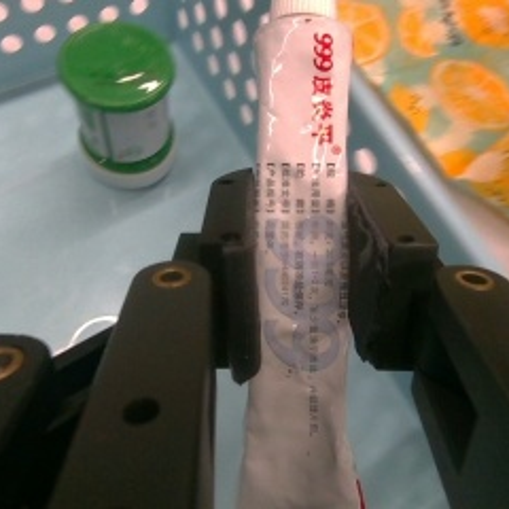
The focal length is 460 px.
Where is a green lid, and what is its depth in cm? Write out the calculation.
Location: (115, 62)
Opposite edges: (58, 66), (172, 66)
Apparent size = 172 - 58 = 114 px
Real size ~ 3.8 cm
Distance from the camera = focal length * real size / apparent size = 460 * 3.8 / 114 = 15.3 cm
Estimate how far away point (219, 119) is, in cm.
21.9
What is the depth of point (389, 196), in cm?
9.9
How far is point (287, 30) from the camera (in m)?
0.10
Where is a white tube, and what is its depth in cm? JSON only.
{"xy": [300, 474], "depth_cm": 9.5}
